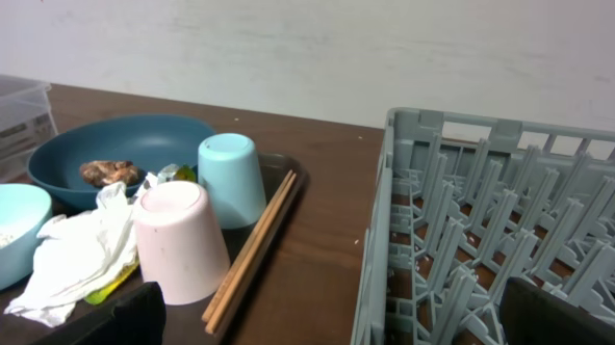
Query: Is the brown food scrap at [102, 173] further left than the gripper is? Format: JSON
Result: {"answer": true}
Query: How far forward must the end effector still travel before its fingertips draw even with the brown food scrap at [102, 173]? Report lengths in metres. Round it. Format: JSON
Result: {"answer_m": 0.29}
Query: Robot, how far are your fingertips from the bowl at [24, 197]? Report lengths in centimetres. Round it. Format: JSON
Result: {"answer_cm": 37}
